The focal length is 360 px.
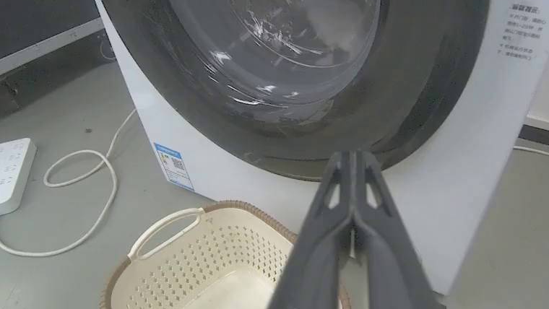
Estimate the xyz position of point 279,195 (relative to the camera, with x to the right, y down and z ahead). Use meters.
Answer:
(0.008, 0.070, 0.626)

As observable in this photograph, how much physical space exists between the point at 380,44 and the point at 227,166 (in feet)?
1.336

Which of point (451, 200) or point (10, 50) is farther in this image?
point (10, 50)

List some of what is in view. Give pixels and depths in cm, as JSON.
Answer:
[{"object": "door", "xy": [433, 29], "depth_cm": 26.4}]

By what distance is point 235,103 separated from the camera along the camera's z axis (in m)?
0.492

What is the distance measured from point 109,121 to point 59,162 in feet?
0.597

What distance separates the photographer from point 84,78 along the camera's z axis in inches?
52.57

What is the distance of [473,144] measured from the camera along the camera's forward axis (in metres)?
0.354

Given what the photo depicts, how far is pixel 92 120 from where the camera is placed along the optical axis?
1121mm

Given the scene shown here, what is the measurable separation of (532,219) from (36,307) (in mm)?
946

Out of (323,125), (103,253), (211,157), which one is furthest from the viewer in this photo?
(103,253)

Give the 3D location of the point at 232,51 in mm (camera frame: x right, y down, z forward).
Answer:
(-59, -147, 519)

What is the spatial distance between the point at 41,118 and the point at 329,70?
1.038 m

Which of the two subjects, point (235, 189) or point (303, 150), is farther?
point (235, 189)

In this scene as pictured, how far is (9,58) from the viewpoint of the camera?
107.8 cm

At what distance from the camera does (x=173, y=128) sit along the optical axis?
0.677m

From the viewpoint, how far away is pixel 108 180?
0.905 metres

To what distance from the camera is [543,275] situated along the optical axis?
573mm
